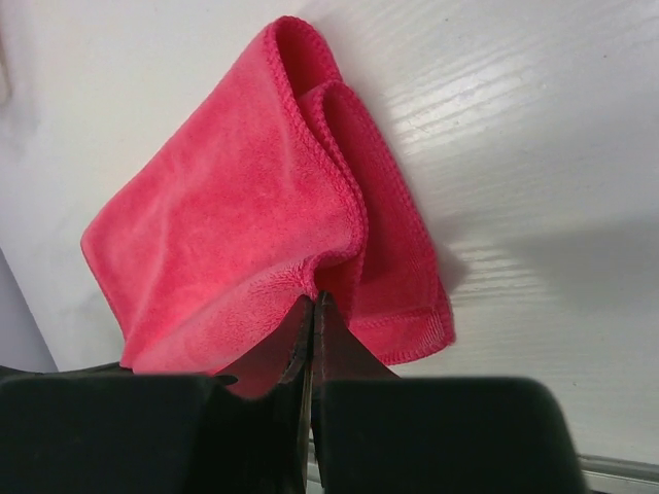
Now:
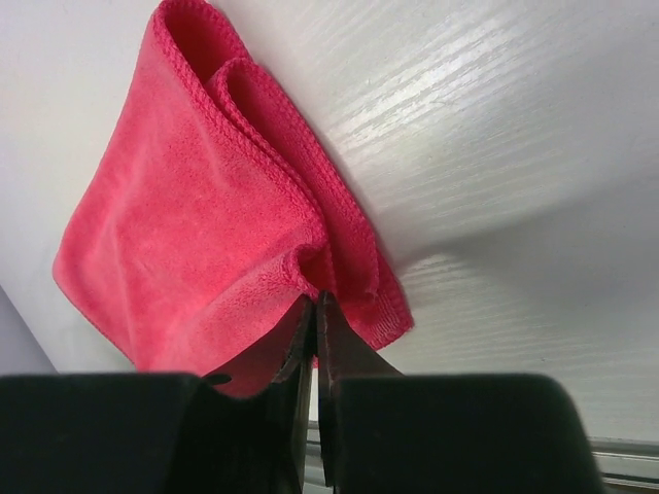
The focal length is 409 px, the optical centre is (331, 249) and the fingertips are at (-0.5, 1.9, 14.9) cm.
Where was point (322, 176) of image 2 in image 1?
[397, 199]
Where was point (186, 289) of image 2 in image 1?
[225, 279]
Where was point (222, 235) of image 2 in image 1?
[274, 233]
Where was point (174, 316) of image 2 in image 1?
[197, 303]
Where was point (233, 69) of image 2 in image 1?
[328, 90]
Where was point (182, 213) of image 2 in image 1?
[241, 207]
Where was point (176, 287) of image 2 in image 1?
[215, 276]
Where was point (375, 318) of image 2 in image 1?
[423, 330]
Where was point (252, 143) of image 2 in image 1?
[327, 154]
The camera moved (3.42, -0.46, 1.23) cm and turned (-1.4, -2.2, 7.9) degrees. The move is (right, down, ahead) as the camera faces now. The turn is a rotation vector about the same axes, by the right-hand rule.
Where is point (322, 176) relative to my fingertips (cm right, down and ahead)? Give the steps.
Same point in image 1: (397, 199)
Lens distortion: small
Without the rotation = (397, 199) rotated by (1.4, 2.2, -7.9) degrees = (405, 179)
Parallax in x = 405 - 322 = 83 px
Pixels from centre = 405 - 331 = 74 px
Depth = (focal length * move right - pixels from centre * move ahead) / parallax = (409 * 3.42 - 74 * 1.23) / 83 = (1398.78 - 91.02) / 83 = 1307.76 / 83 = 15.8 cm
Right of the camera = (x - centre x) * depth / focal length = (322 - 331) * 15.8 / 409 = -0.3 cm
Down from the camera = (y - centre y) * depth / focal length = (176 - 249) * 15.8 / 409 = -2.8 cm
From the fingertips = (right, down, depth) - fingertips = (-0.3, -2.8, 15.8) - (-0.5, 1.9, 14.9) = (0.2, -4.7, 0.9) cm
Between the fingers? no
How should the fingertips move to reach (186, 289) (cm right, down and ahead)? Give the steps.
Same point in image 1: (225, 279)
Lens distortion: small
Without the rotation = (225, 279) rotated by (1.4, 2.2, -7.9) degrees = (246, 282)
Parallax in x = 246 - 186 = 60 px
Pixels from centre = 246 - 331 = -85 px
Depth = (focal length * move right - pixels from centre * move ahead) / parallax = (409 * 3.42 - (-85) * 1.23) / 60 = (1398.78 - (-104.55)) / 60 = 1503.33 / 60 = 25.1 cm
Right of the camera = (x - centre x) * depth / focal length = (186 - 331) * 25.1 / 409 = -8.9 cm
Down from the camera = (y - centre y) * depth / focal length = (289 - 249) * 25.1 / 409 = 2.5 cm
From the fingertips = (right, down, depth) - fingertips = (-8.9, 2.5, 25.1) - (-0.5, 1.9, 14.9) = (-8.4, 0.6, 10.2) cm
Between the fingers? no
